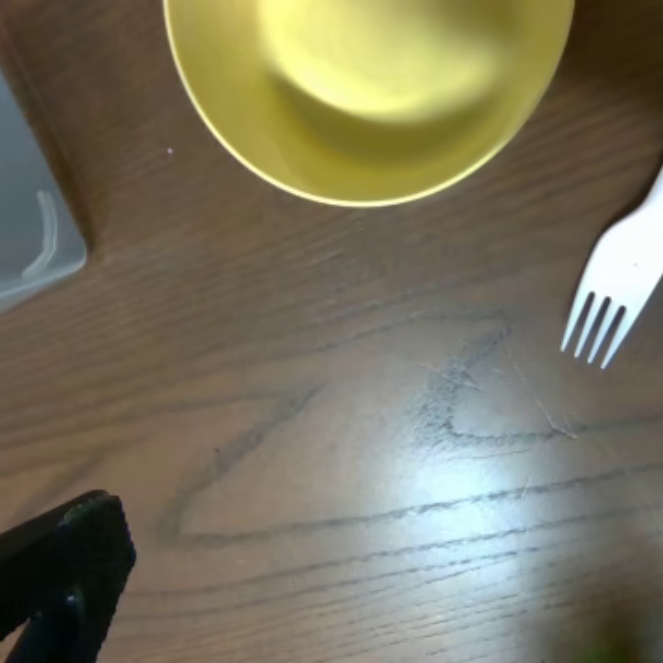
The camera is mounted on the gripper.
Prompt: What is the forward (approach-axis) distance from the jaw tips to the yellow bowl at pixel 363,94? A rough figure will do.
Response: 16 cm or so.

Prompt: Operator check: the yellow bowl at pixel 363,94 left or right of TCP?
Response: Left, no doubt.

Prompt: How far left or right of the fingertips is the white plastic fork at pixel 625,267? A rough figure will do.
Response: Roughly 8 cm to the right.

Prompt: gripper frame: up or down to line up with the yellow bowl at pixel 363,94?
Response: Shift up.

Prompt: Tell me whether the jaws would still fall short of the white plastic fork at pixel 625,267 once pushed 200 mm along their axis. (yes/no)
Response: no

